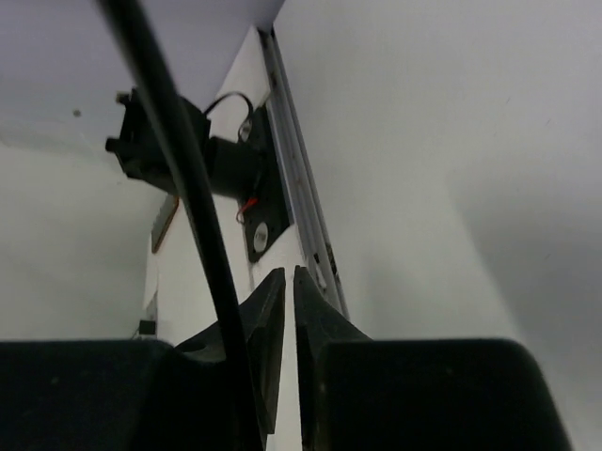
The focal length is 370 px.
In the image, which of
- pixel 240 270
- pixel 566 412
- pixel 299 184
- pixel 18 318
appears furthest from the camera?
pixel 18 318

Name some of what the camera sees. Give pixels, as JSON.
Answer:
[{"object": "cable", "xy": [193, 197]}]

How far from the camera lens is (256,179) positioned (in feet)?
1.33

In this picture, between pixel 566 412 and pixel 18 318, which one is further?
pixel 18 318

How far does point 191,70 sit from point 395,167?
493mm

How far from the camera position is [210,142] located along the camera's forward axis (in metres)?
0.39

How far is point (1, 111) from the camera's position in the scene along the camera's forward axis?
24.75 inches

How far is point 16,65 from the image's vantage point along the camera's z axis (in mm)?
567

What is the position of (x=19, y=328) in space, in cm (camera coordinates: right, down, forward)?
(-91.5, 32.3, 118.5)

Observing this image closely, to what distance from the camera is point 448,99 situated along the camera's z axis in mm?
219

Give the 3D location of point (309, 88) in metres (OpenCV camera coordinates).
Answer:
(0.007, -0.142, 0.376)

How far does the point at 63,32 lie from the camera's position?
537 millimetres

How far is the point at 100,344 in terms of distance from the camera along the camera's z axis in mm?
35

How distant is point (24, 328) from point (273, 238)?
1247 millimetres

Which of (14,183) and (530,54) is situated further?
(14,183)

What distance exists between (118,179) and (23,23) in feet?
1.22

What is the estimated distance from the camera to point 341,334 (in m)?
0.08

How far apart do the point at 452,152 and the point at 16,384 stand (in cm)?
21.5
